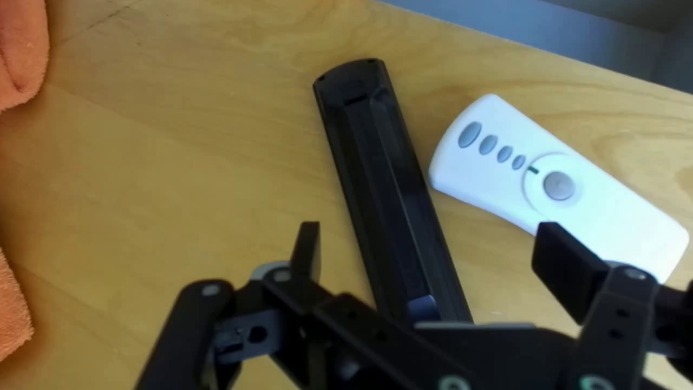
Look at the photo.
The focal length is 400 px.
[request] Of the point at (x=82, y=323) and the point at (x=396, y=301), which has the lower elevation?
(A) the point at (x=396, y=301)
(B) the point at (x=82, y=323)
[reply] B
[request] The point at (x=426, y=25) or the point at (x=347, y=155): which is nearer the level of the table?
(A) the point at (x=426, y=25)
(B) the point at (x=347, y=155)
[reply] A
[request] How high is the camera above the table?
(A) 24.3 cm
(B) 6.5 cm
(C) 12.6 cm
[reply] A
